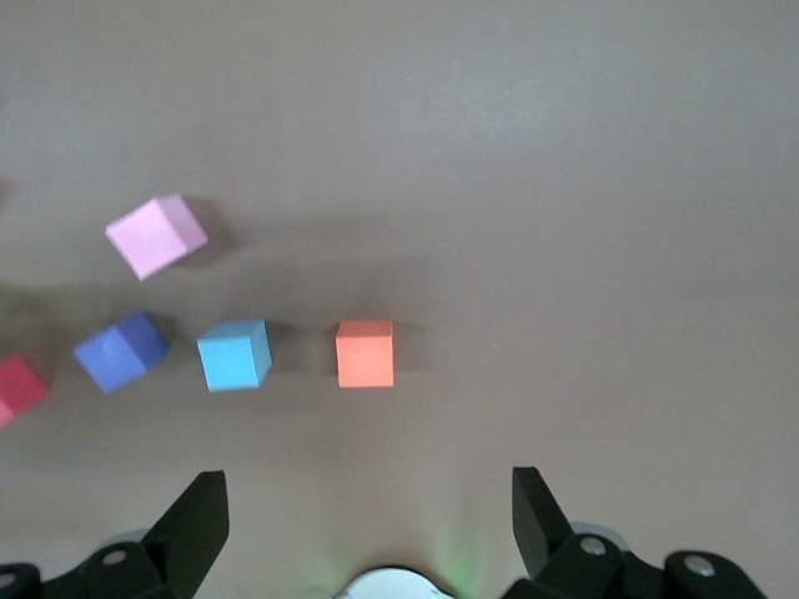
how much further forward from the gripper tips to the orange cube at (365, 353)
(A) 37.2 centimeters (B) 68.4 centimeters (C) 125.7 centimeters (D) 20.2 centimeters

A

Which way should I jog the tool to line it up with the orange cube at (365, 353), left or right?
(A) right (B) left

B

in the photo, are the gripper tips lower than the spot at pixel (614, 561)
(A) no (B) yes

A

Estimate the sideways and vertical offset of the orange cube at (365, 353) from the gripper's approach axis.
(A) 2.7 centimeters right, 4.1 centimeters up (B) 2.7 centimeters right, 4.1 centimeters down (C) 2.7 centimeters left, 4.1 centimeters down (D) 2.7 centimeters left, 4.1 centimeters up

C

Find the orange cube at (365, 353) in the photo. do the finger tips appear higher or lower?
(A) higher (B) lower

B

